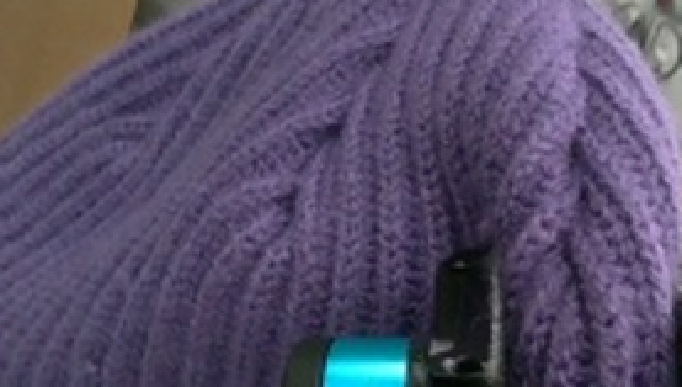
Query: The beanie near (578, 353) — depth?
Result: Around 84 millimetres
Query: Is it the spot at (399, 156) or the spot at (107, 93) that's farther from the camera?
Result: The spot at (107, 93)
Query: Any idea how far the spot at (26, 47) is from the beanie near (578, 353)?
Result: Around 1815 millimetres
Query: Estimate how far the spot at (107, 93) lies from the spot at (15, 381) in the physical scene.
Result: Around 58 millimetres
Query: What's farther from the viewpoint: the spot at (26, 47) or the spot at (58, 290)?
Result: The spot at (26, 47)
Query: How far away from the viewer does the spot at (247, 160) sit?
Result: Around 140 millimetres
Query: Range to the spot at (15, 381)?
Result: Around 151 millimetres
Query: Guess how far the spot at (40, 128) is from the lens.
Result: Around 171 millimetres
